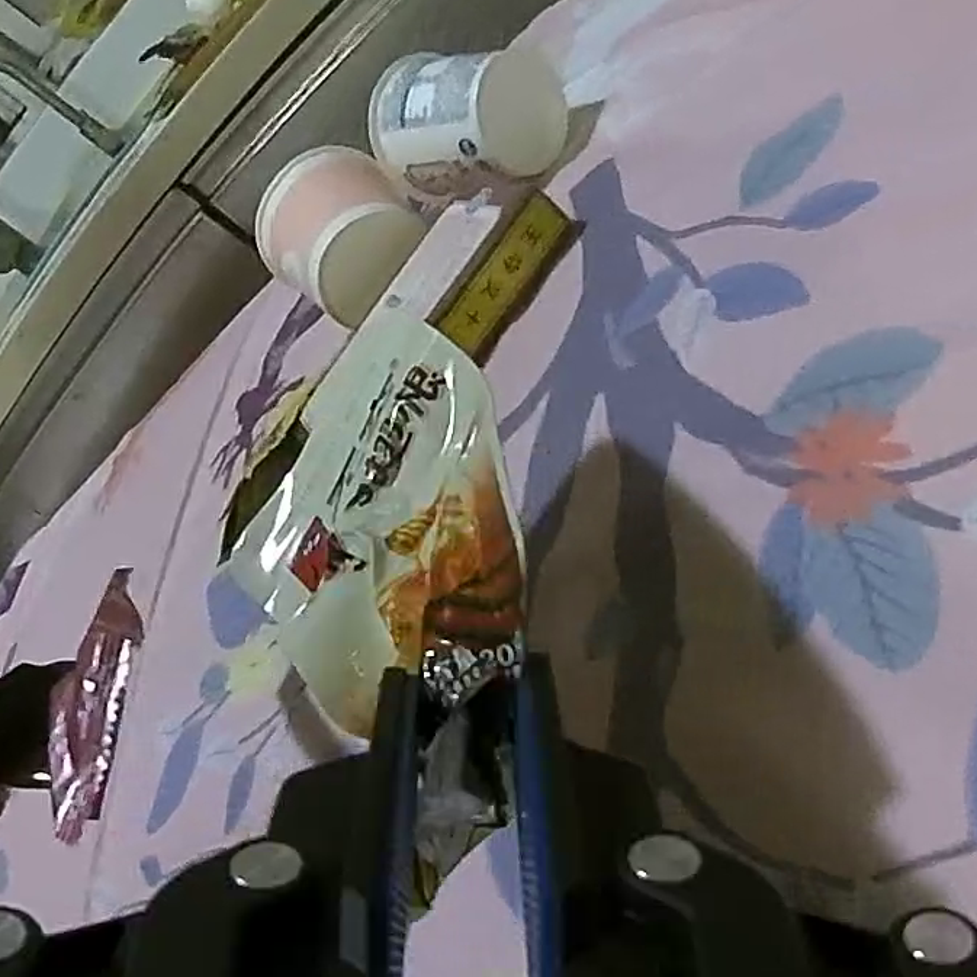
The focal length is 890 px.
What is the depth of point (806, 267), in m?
0.206
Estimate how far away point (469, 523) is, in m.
0.134
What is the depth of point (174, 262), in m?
0.766
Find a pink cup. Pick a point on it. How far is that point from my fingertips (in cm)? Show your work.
Where the fingertips would meet: pixel (473, 718), depth ≈ 12.9 cm
Pink cup: pixel (341, 231), depth ≈ 33.0 cm
Ahead = object depth - fingertip depth = 33.0 - 12.9 = 20.1 cm
Right of the fingertips ≈ -4.9 cm
Down from the fingertips ≈ -12.9 cm
Total distance = √(ahead² + right² + down²) = √(20.1² + (-4.9)² + (-12.9)²) = 24.4 cm
